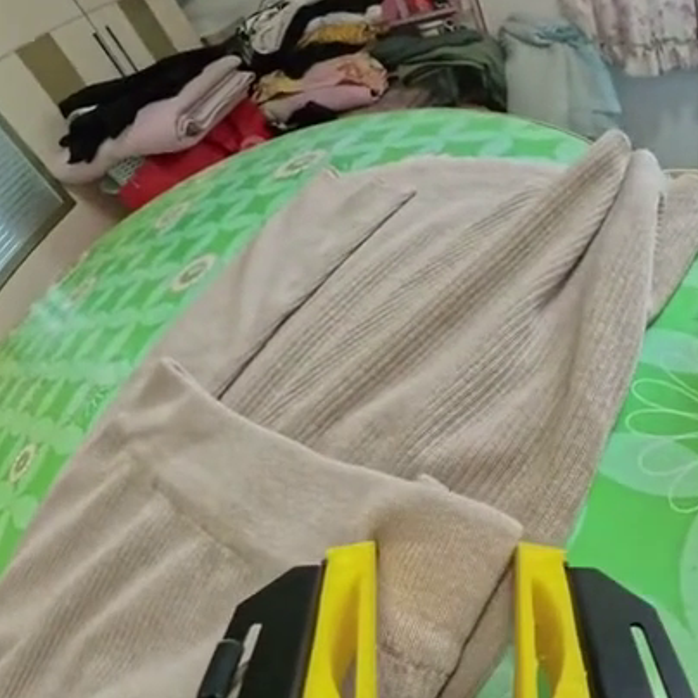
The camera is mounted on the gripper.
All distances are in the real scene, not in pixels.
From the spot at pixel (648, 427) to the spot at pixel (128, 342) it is 493 mm.
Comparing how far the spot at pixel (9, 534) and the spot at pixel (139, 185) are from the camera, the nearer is the spot at pixel (9, 534).
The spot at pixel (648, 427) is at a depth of 213 mm.
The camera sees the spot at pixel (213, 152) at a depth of 1373 mm.
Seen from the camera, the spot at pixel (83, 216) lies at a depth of 1366 mm.
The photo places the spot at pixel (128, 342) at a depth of 518 mm.
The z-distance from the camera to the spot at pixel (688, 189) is 320 mm.
